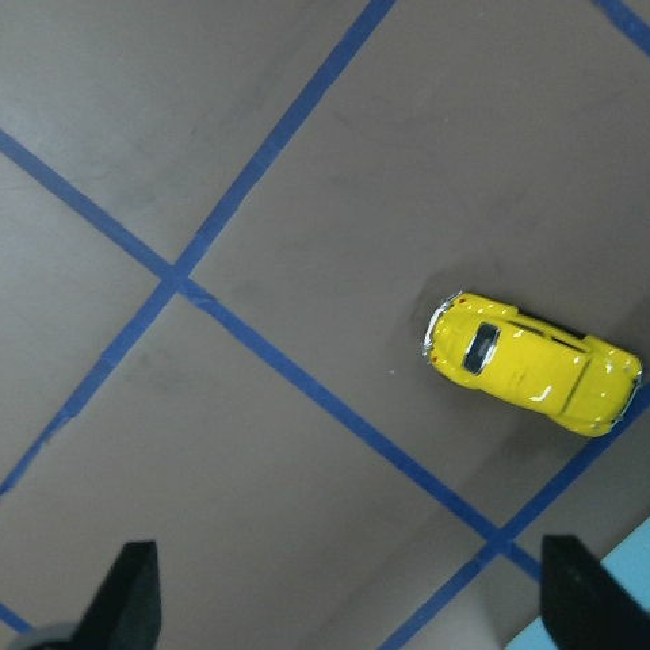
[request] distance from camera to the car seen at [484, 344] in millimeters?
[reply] 308
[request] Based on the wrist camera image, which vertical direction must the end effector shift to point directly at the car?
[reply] up
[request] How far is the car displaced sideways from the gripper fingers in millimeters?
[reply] 78 to the right
